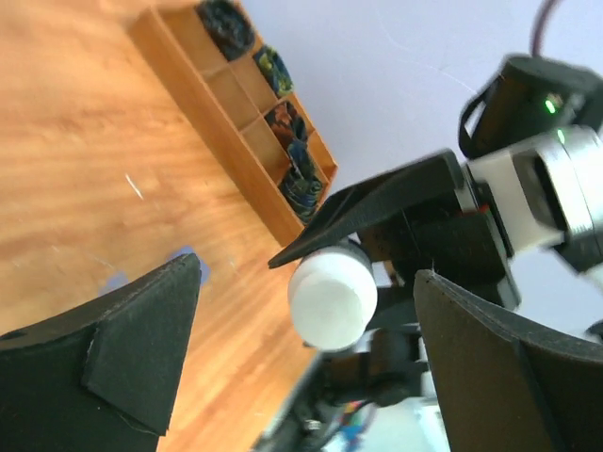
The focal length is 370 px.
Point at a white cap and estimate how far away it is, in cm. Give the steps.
Location: (332, 286)
Edge pixels: (307, 343), (354, 255)
Size in pixels = sqrt((354 - 307)**2 + (343 - 255)**2) = 100 px
True size ~ 5.3 cm
Distance from the camera = focal length * true size / size in pixels = 370 * 5.3 / 100 = 19.6 cm
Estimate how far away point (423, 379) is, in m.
0.43
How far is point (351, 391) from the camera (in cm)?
48.6
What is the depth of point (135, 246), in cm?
34.8
